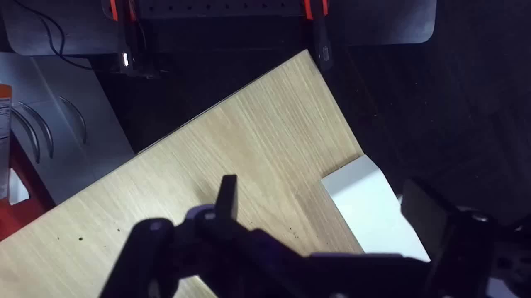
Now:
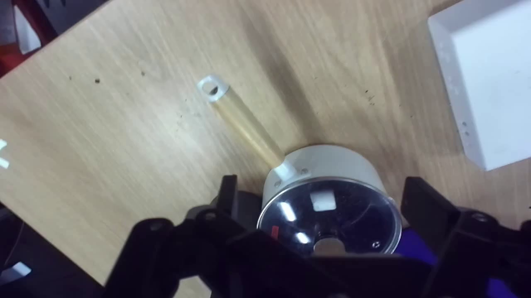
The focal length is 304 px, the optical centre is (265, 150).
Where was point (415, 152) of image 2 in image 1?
hidden
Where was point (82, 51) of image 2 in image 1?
[71, 217]
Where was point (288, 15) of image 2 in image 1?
hidden
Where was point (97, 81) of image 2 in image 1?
[80, 239]
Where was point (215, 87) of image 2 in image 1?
hidden
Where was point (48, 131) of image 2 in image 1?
[32, 283]
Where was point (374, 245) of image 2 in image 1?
out of view
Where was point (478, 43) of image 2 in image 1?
[348, 201]
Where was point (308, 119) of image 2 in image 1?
hidden
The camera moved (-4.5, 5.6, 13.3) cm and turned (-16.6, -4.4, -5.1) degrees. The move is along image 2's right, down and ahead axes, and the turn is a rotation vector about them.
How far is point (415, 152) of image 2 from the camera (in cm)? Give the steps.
Match in image 1: hidden, so can't triangulate
Depth by eye ≈ 39.2 cm
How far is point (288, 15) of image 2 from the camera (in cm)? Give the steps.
Match in image 1: hidden, so can't triangulate
Depth by eye ≈ 32.1 cm
